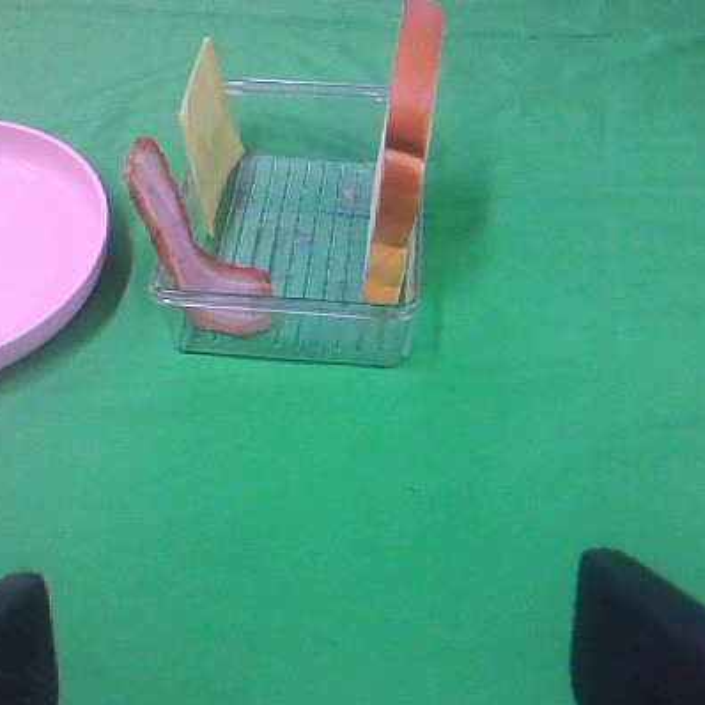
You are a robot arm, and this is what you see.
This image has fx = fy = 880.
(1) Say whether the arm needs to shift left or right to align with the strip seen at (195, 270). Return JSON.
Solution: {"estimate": "left"}
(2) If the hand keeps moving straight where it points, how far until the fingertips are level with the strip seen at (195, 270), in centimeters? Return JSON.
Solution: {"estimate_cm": 34.7}
